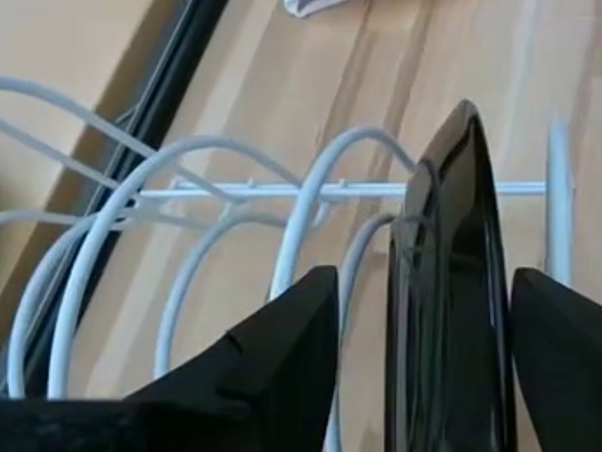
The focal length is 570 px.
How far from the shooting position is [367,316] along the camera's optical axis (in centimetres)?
33.5

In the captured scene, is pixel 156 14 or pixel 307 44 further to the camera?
pixel 156 14

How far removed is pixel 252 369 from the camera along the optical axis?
69 millimetres

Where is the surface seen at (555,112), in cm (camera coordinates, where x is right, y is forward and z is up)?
(16.0, 33.7, 7.1)

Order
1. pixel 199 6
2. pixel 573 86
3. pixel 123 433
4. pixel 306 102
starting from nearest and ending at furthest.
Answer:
pixel 123 433
pixel 573 86
pixel 306 102
pixel 199 6

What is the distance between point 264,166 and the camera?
40.0cm

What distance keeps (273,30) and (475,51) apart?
0.17m

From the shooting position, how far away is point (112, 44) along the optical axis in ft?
1.77

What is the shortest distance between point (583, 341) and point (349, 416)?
0.866 ft

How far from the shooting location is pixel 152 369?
380 millimetres

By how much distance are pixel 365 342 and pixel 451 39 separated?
22.2 cm

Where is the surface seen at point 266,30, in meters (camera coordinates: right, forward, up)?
(-0.028, 0.467, 0.162)

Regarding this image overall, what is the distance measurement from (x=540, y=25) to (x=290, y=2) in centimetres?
19.8

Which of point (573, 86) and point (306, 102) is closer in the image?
point (573, 86)

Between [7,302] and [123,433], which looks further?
[7,302]

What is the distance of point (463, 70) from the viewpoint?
1.235 feet

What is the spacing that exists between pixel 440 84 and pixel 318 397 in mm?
333

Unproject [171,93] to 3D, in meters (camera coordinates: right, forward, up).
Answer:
(-0.105, 0.473, 0.110)

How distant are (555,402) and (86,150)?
18.82 inches

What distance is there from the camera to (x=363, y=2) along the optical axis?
1.432ft

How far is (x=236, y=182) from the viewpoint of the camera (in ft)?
1.37

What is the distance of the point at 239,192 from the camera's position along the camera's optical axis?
409mm

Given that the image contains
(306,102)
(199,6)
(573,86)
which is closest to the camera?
(573,86)
